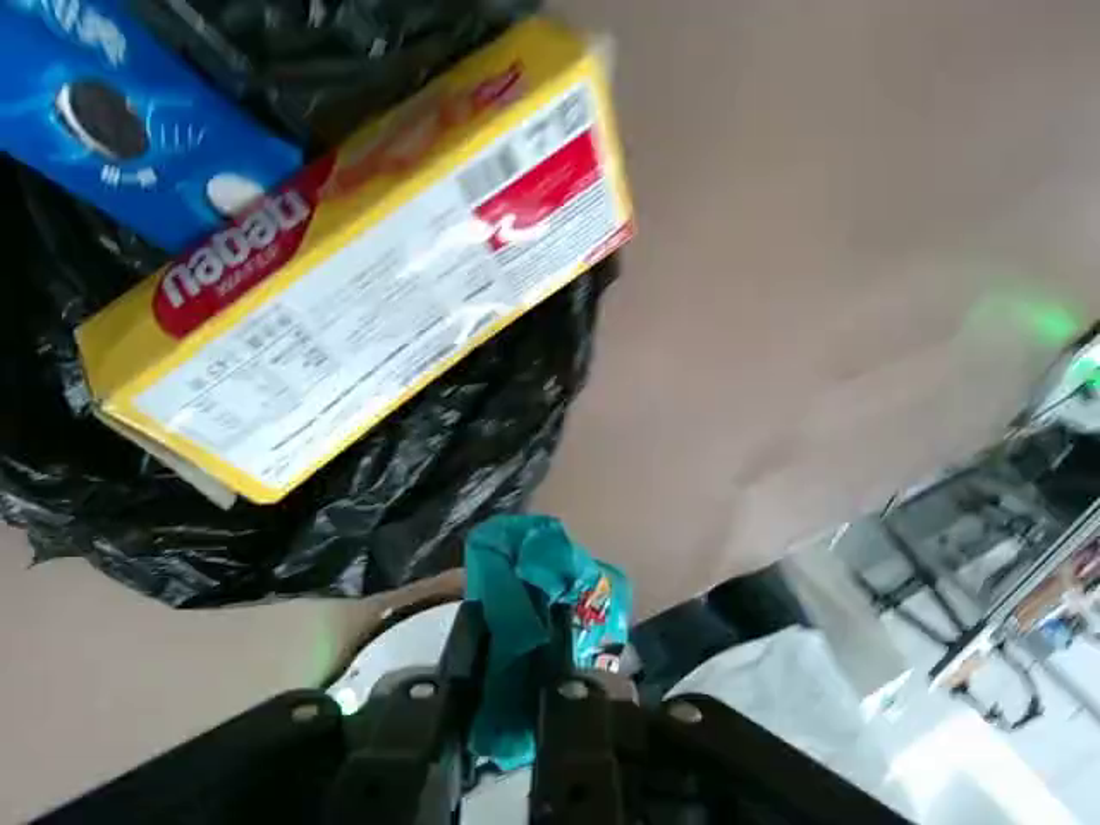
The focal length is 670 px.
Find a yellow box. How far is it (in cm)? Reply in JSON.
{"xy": [354, 299], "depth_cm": 23.5}
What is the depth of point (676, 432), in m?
0.571
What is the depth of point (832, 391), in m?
0.661
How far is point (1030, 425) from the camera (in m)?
1.030
